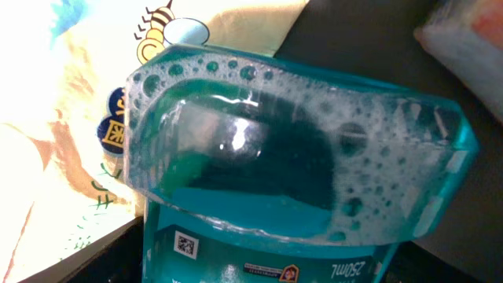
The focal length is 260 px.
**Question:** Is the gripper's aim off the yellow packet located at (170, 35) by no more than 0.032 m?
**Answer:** no

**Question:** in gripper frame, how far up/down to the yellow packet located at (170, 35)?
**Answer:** It's 6.6 cm up in the gripper's frame.

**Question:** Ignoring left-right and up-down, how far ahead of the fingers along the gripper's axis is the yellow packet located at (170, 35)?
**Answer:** 3.5 cm from the fingertips.

